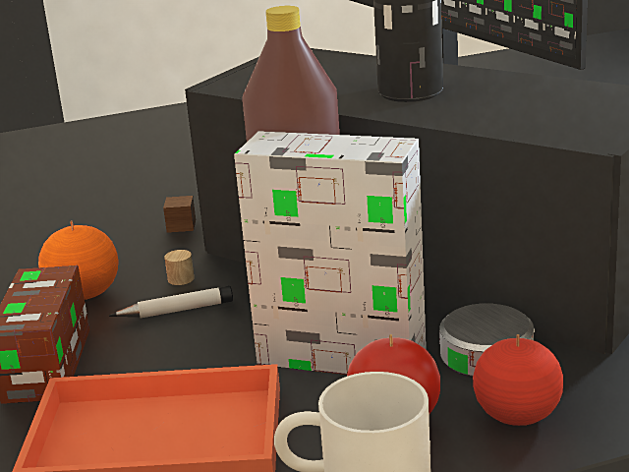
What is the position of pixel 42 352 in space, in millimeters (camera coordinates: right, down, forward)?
(-242, 104, 1000)

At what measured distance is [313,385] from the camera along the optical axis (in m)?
1.013

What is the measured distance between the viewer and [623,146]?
96.4 cm

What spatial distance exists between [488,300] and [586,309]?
0.099 meters

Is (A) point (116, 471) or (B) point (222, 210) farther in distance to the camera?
(B) point (222, 210)

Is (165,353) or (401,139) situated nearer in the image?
(401,139)

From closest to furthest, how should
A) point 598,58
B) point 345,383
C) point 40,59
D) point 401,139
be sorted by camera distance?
1. point 345,383
2. point 401,139
3. point 598,58
4. point 40,59

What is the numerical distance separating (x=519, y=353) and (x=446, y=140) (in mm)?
226

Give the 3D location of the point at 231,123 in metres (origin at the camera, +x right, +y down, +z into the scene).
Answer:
(-0.088, -0.119, 1.182)

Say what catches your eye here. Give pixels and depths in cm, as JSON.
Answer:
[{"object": "marker", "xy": [177, 303], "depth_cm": 115.1}, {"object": "can", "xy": [479, 333], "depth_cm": 100.6}]

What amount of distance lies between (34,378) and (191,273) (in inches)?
9.97

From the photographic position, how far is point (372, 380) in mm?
882

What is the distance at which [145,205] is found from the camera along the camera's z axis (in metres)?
1.426

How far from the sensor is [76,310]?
1.084 metres

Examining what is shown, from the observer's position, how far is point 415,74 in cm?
109.8

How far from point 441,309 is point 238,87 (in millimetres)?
324

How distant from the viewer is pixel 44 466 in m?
0.926

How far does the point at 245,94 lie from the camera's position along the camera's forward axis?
1.028m
